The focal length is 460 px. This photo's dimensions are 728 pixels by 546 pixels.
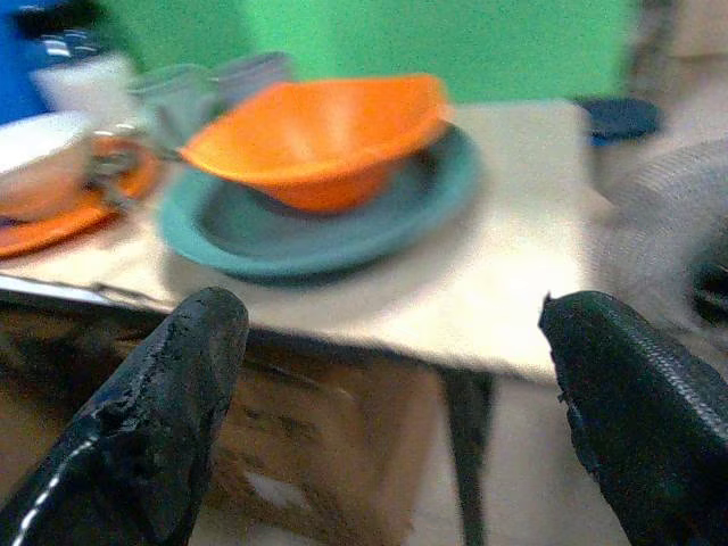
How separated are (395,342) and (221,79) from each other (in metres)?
0.32

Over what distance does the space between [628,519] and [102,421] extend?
0.08 m

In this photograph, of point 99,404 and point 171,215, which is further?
point 171,215

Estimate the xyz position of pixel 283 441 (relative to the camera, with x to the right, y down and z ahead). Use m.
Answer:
(-0.100, 0.212, 0.564)

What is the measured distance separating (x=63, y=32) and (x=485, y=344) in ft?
1.93

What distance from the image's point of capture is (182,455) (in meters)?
0.07

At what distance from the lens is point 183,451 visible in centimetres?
6.7

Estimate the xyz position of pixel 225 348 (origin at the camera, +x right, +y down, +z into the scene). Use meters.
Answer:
(-0.026, 0.015, 0.087)

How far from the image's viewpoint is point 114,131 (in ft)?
1.90

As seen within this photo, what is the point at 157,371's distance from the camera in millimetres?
67

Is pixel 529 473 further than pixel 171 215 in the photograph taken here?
Yes

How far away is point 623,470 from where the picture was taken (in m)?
0.07

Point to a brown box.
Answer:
(308, 455)

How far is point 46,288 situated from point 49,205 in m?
0.10

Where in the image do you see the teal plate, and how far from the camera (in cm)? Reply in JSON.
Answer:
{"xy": [308, 217], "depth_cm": 34.5}

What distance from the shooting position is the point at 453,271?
282 millimetres

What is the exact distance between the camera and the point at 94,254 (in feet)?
1.23

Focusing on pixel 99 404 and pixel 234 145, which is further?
pixel 234 145

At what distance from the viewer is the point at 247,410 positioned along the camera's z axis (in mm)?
541
